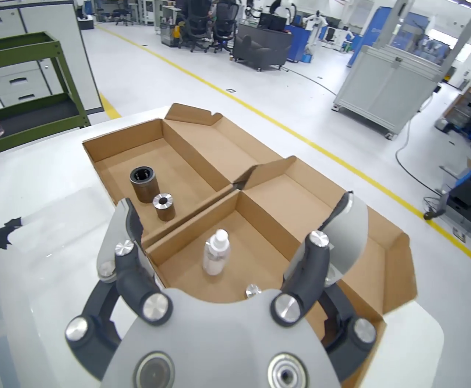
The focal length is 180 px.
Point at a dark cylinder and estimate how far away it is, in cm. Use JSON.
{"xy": [142, 185], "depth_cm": 35.5}
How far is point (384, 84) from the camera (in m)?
1.758
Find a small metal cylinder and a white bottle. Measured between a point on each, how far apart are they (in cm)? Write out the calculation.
Small metal cylinder: pixel (164, 208), depth ≈ 34.3 cm
White bottle: pixel (216, 253), depth ≈ 24.5 cm
Gap across the image ≈ 12.1 cm
Depth gap = 34.3 - 24.5 = 9.8 cm
Straight-line distance = √(gap across the image² + depth gap²) = √(12.1² + 9.8²) = 15.6 cm
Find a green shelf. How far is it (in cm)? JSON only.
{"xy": [67, 77], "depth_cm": 69.5}
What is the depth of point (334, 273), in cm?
8.3
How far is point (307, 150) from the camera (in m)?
1.623
